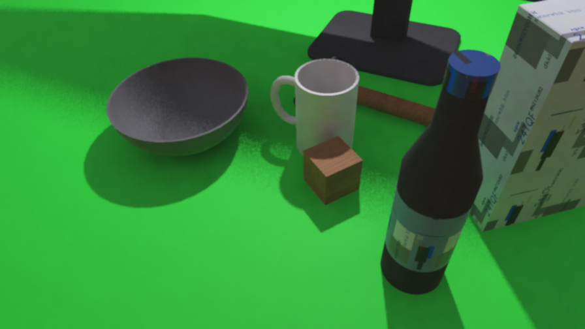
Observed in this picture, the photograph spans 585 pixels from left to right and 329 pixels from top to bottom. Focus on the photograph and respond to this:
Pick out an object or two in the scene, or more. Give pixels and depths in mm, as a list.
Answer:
- mug (320, 108): 475 mm
- cube (332, 170): 460 mm
- monitor (388, 43): 706 mm
- bowl (179, 106): 609 mm

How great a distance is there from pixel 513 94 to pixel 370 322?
23.2 centimetres

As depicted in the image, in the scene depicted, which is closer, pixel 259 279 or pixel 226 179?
pixel 259 279

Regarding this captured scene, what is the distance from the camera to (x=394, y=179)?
1.675 ft

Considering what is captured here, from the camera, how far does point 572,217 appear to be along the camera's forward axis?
1.526 feet

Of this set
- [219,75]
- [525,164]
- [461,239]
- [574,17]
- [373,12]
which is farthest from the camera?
[373,12]

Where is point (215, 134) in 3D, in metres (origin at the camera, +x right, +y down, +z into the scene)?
(-0.087, -0.034, 0.498)

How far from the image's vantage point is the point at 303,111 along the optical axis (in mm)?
491

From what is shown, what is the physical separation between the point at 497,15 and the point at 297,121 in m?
0.494

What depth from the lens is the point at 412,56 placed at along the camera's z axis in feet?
2.219

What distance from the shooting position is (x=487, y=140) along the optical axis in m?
0.415

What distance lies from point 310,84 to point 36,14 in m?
0.628

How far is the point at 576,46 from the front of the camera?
30.3cm

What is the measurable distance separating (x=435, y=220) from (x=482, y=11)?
61.3 cm

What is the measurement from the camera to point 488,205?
0.434m

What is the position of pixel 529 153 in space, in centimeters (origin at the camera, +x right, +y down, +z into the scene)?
(20.5, -0.9, 37.8)

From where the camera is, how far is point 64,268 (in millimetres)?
439

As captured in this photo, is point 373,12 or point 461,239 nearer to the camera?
point 461,239
